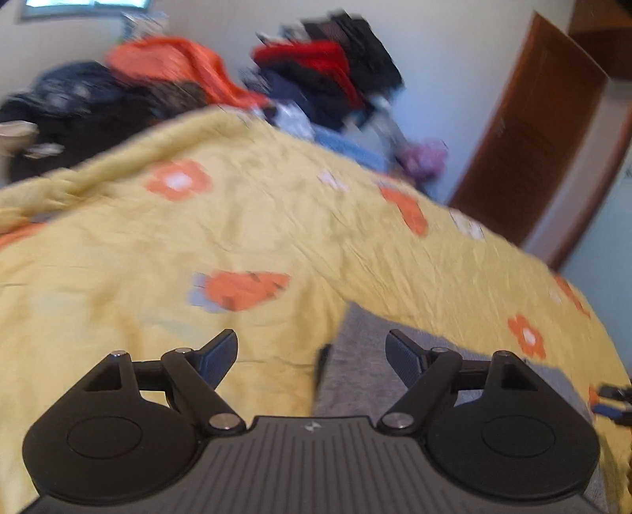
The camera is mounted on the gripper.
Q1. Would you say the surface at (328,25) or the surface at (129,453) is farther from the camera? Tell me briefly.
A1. The surface at (328,25) is farther.

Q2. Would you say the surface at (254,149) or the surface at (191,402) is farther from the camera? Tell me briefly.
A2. The surface at (254,149) is farther.

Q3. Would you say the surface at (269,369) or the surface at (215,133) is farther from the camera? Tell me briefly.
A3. The surface at (215,133) is farther.

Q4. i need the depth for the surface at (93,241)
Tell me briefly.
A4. The depth is 234 mm.

